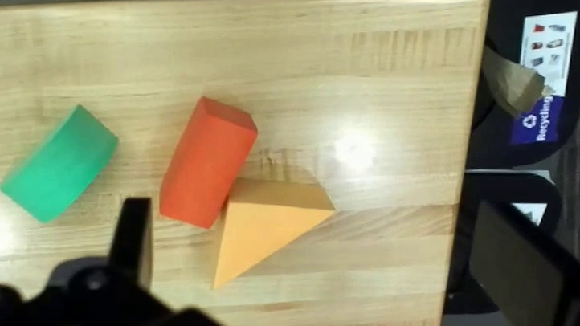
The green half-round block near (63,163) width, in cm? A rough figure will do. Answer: The true width of the green half-round block near (63,163) is 4 cm.
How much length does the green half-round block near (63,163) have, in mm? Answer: Measured along its longest side, the green half-round block near (63,163) is about 75 mm.
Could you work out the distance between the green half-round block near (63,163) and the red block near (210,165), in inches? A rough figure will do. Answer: Straight-line distance, the green half-round block near (63,163) to the red block near (210,165): 4 in.
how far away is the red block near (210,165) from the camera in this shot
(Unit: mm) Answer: From the lens, the red block near (210,165) is about 365 mm away.
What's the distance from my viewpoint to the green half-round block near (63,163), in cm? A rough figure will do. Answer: Along the camera's viewing axis, the green half-round block near (63,163) is 36 cm out.
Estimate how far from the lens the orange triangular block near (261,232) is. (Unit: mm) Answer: The estimated depth of the orange triangular block near (261,232) from the camera is 391 mm.
